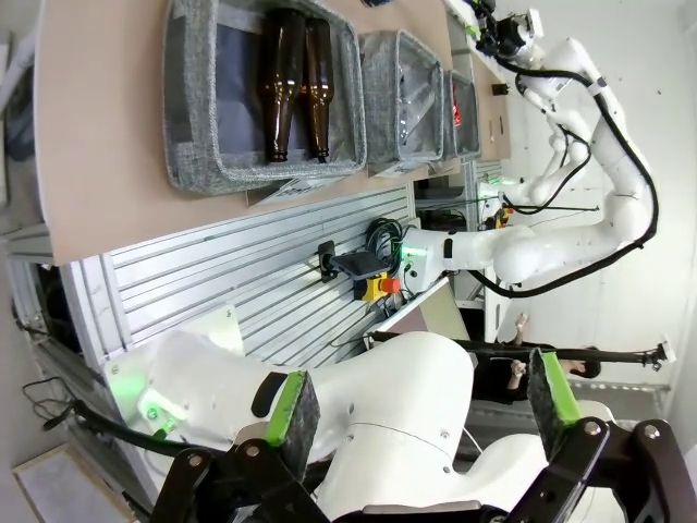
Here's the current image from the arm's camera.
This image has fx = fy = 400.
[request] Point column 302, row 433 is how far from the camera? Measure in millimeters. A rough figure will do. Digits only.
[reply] 117
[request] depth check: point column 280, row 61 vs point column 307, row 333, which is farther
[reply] point column 307, row 333
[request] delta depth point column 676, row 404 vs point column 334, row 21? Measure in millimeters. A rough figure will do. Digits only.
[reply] 2040
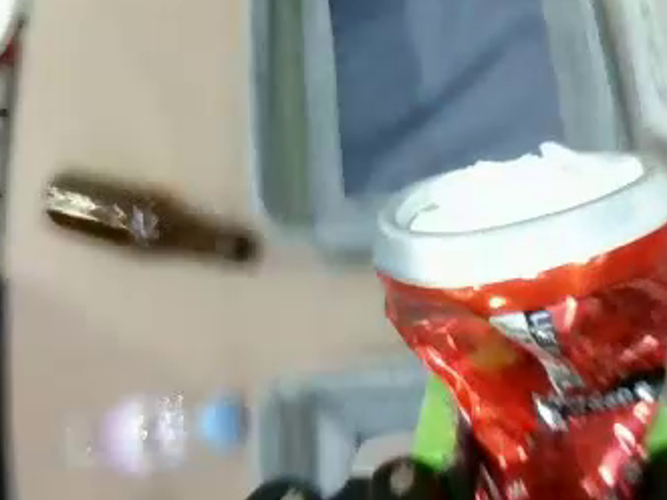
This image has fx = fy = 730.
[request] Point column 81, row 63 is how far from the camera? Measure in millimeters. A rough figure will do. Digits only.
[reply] 655
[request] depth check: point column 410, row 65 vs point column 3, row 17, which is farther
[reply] point column 3, row 17
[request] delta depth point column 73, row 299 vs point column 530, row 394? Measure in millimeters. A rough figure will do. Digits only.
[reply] 508
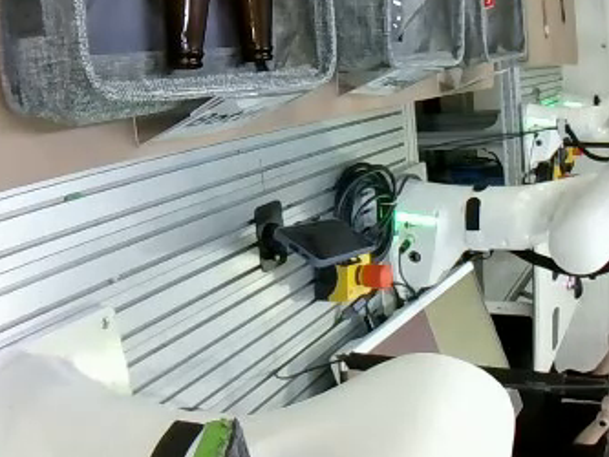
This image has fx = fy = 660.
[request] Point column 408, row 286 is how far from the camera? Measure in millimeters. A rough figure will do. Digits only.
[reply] 1170
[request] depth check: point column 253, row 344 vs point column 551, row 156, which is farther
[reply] point column 551, row 156
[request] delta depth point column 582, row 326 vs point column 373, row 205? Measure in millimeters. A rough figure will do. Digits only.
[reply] 2246
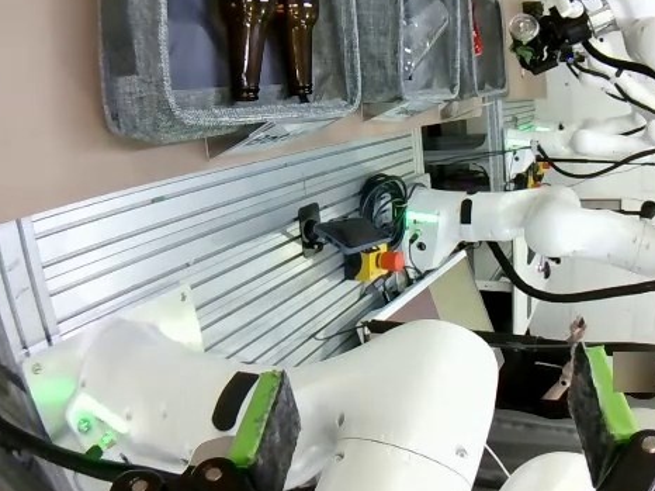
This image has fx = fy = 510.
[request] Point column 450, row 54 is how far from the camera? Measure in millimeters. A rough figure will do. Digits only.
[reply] 811
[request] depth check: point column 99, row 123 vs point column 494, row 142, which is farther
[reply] point column 494, row 142
